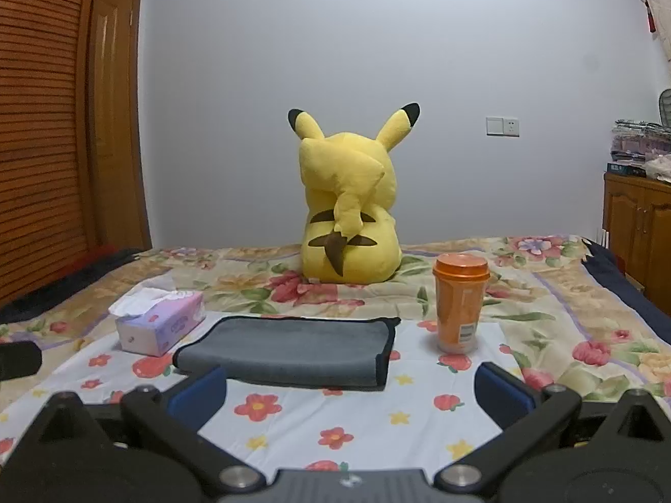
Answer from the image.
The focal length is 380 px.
Can I get the width of the orange cup at 462,275 (centimeters)? -> 6.5
Report the longest visible dimension of the orange cup at 462,275. Report lengths in centimeters. -> 14.3
Which is at less depth: the yellow plush toy at 346,170 or the orange cup at 462,275? -> orange cup
So how far is the grey towel at 267,351 from the yellow plush toy at 346,170 (centimeters)? -> 44.1
distance camera the grey towel at 267,351
Report lengths in centimeters. -> 51.3
